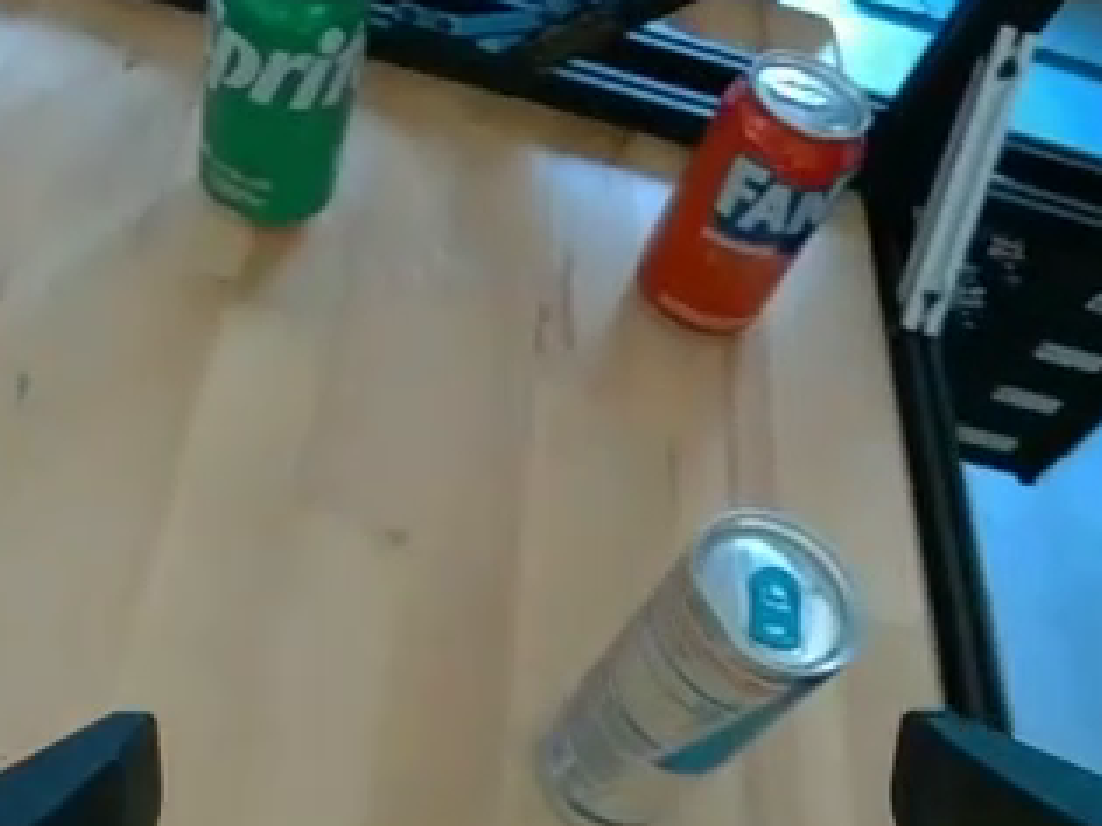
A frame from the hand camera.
Query: how wide the slim can at pixel (736, 638) is? Answer in inches.
Result: roughly 1.9 inches
Query: Does a 1 inch opening suffice to grasp the red can at pixel (774, 162) across its width?
Result: nope
Query: How far does the camera sit from the red can at pixel (774, 162)? Answer in inches.
Result: roughly 18.5 inches
